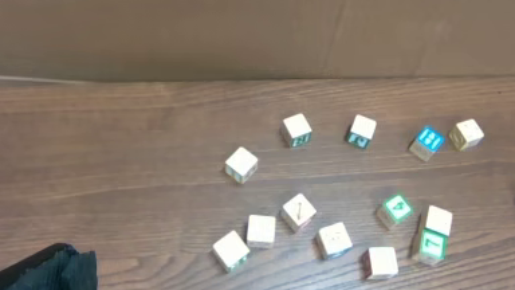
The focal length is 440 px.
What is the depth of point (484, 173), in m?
0.62
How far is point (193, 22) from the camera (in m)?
0.57
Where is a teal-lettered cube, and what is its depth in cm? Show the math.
Location: (394, 210)
Edges: (382, 223), (405, 200)
Span in pixels = √((405 − 382)² + (223 − 200)²) = 33 px
Actual span ≈ 4.1 cm
Depth = focal length × actual span / span in pixels = 440 × 4.1 / 33 = 54.7 cm
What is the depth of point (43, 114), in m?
0.59
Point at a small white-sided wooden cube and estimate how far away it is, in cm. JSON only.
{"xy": [260, 223], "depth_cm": 51.3}
